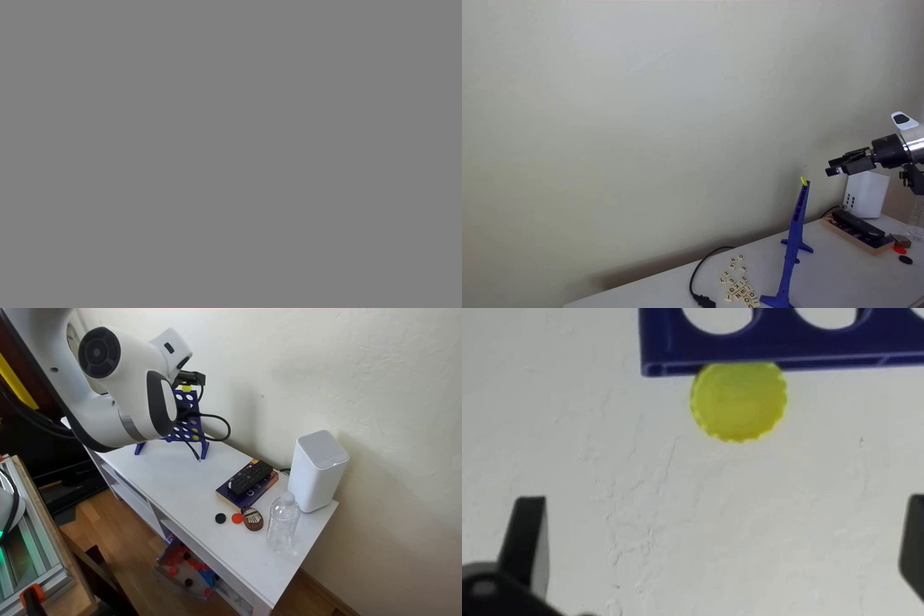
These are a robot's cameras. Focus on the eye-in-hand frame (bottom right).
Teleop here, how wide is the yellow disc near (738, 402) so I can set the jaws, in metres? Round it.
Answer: 0.03 metres
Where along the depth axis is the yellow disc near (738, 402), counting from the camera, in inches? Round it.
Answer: 8 inches
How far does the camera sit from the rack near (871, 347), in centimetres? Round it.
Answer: 20 centimetres
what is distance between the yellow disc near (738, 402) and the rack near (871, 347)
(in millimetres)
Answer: 43 millimetres
